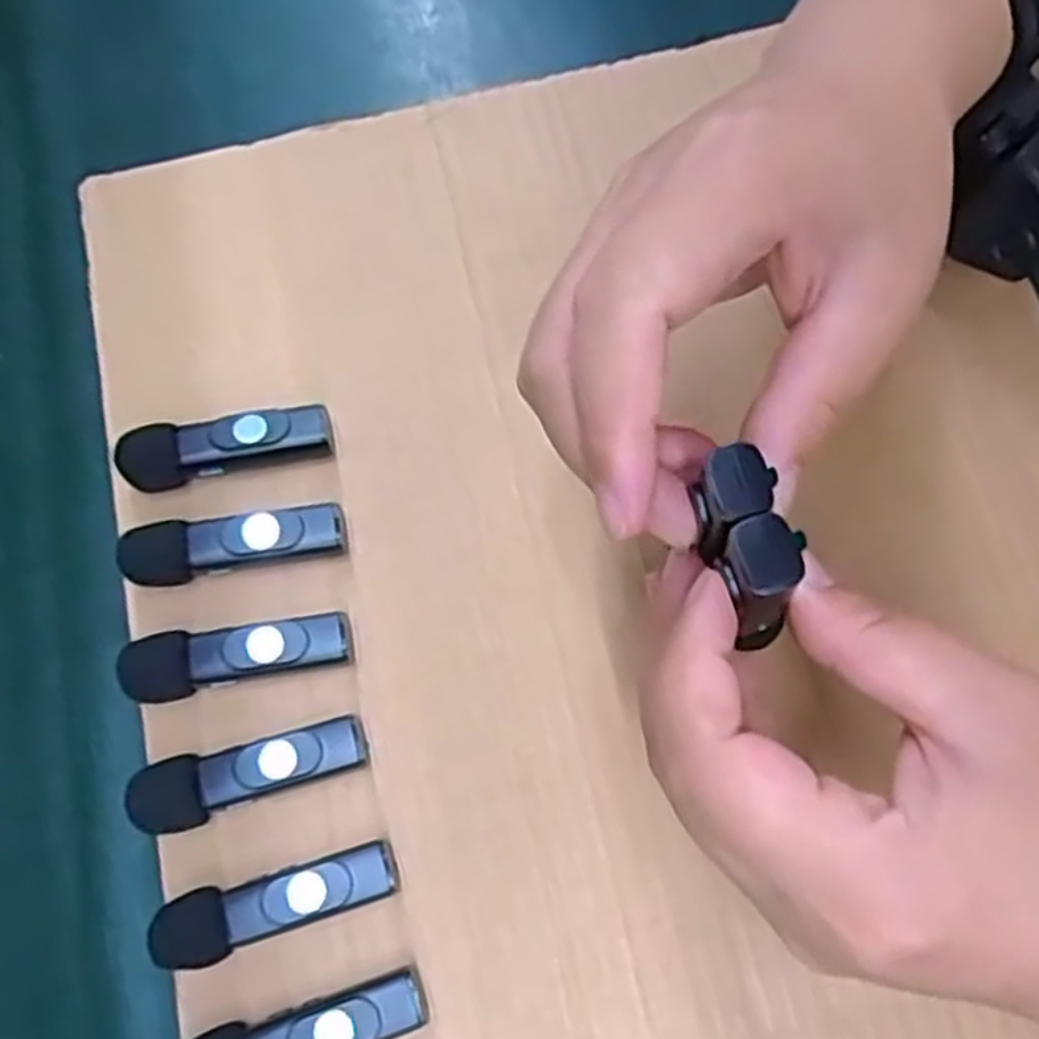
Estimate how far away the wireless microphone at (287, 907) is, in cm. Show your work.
Opposite edges: (148, 950), (393, 856)
Real size across the line of sight ≈ 7.1 cm
Size in pixels = √((393 − 148)² + (950 − 856)²) = 262 px
Focal length ≈ 1000 px
Depth = focal length × real size / size in pixels = 1000 × 7.1 / 262 = 27.1 cm
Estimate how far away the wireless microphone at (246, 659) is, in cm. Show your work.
Opposite edges: (117, 679), (349, 627)
Real size across the line of sight ≈ 6.9 cm
Size in pixels = √((349 − 117)² + (679 − 627)²) = 238 px
Depth = focal length × real size / size in pixels = 1000 × 6.9 / 238 = 29.0 cm
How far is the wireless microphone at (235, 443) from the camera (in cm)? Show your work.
Opposite edges: (117, 469), (330, 417)
Real size across the line of sight ≈ 6.7 cm
Size in pixels = √((330 − 117)² + (469 − 417)²) = 219 px
Depth = focal length × real size / size in pixels = 1000 × 6.7 / 219 = 30.6 cm
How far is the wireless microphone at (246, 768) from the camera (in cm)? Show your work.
Opposite edges: (126, 811), (363, 733)
Real size across the line of sight ≈ 7.0 cm
Size in pixels = √((363 − 126)² + (811 − 733)²) = 250 px
Depth = focal length × real size / size in pixels = 1000 × 7.0 / 250 = 28.0 cm
